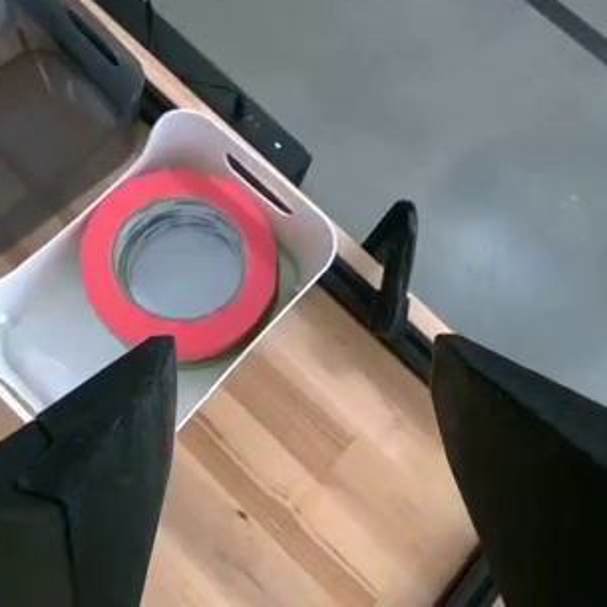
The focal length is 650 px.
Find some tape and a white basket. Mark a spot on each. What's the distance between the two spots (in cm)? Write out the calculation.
Tape: at (182, 265), depth: about 43.3 cm
White basket: at (30, 337), depth: about 42.0 cm
Difference in the image plane: about 10.8 cm
Depth difference = 43.3 - 42.0 = 1.3 cm
Straight-line distance = sqrt(difference in the image plane^2 + depth difference^2) = sqrt(10.8^2 + 1.3^2) = 10.9 cm
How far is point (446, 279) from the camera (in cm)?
140.5
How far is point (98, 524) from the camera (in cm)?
6.7
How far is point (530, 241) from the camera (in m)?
1.464
